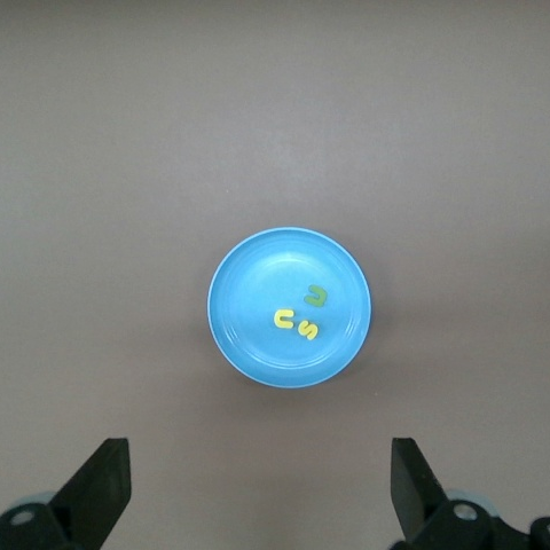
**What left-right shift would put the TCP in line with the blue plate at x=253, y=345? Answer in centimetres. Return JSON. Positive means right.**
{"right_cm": -3.6}

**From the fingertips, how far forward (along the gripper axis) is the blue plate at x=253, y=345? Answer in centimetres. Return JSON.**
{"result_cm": 39.3}

